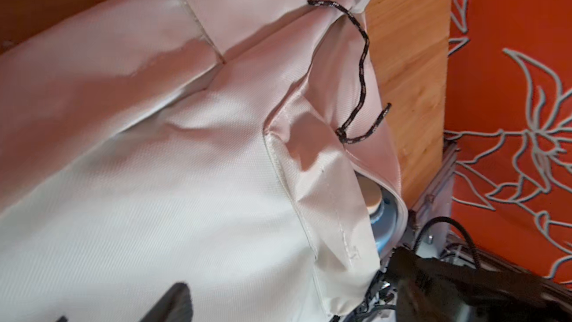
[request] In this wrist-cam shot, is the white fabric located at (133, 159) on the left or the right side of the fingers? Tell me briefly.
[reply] Left, no doubt.
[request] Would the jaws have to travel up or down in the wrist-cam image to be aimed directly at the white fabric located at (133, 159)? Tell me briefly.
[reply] The answer is up.
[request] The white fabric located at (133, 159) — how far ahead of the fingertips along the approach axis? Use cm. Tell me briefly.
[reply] 6.2 cm from the fingertips.
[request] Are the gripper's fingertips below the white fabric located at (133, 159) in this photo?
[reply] Yes.
